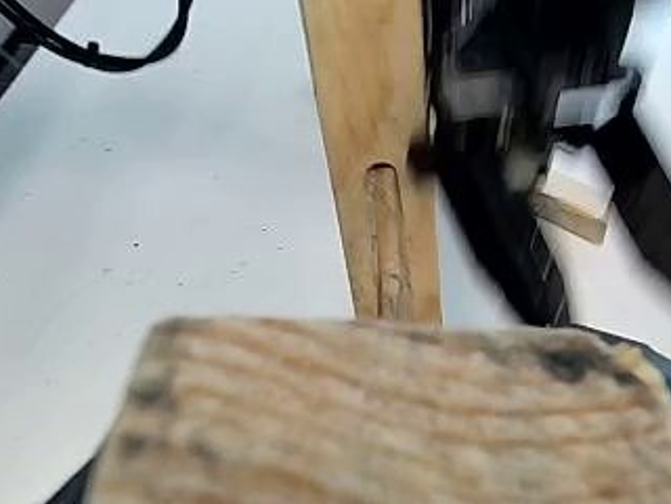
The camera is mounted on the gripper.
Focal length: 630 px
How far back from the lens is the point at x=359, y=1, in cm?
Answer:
It's roughly 15.8 centimeters from the lens.
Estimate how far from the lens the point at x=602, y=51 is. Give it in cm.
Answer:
I'd estimate 18.3 centimeters.
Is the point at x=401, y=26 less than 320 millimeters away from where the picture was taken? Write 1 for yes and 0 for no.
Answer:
1
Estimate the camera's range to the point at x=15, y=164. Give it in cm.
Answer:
Somewhere near 42.5 centimeters.
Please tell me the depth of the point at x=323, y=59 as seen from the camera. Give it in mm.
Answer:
That's 168 millimeters.
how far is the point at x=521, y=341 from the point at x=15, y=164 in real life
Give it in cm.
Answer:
42.4 centimeters
